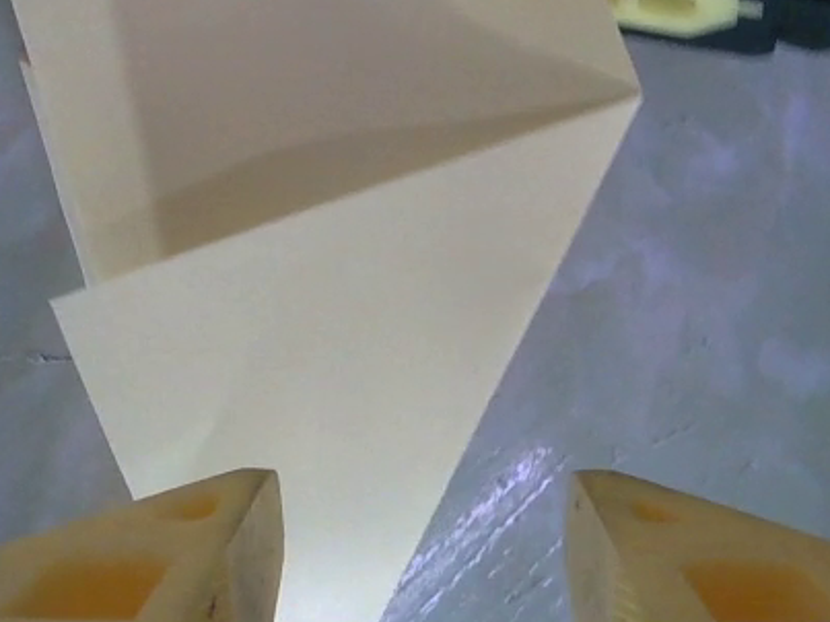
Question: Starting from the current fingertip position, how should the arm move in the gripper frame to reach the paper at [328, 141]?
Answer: 1.6 centimeters left, 1.7 centimeters up and 5.2 centimeters forward to get there.

